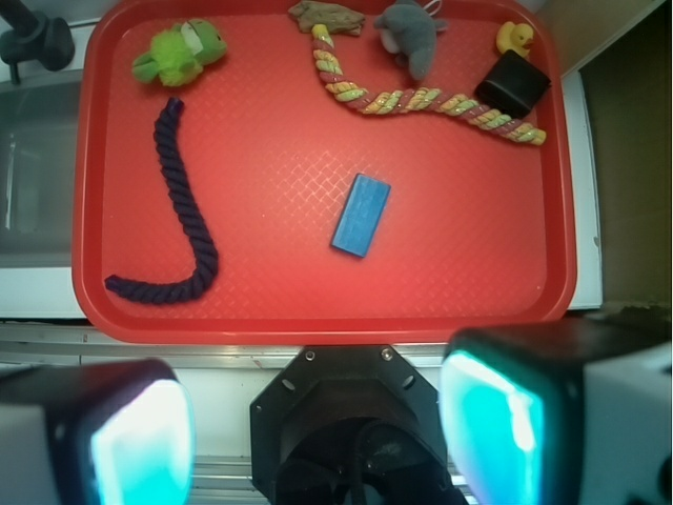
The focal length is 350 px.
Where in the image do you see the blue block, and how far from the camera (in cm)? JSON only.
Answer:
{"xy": [360, 216], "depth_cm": 27.1}

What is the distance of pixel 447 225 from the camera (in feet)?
0.930

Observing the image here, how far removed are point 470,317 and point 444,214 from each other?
0.087 metres

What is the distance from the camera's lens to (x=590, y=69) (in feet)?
0.953

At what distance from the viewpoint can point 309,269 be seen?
0.279 meters

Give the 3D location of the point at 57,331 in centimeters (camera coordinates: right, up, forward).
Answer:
(-21.9, -6.2, 27.5)

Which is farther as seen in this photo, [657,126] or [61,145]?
[61,145]

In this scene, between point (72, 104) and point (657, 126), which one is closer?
point (657, 126)

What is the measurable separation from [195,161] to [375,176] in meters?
0.149

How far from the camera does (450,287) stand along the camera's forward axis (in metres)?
0.281

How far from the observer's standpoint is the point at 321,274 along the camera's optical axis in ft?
0.916

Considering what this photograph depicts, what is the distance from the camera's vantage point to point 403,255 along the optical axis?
0.282 metres

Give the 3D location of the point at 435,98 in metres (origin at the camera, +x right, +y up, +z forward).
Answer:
(0.096, 0.132, 0.281)

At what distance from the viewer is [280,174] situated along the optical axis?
283mm

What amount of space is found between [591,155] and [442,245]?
168 mm

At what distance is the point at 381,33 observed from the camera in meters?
0.279

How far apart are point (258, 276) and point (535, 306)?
23.0cm
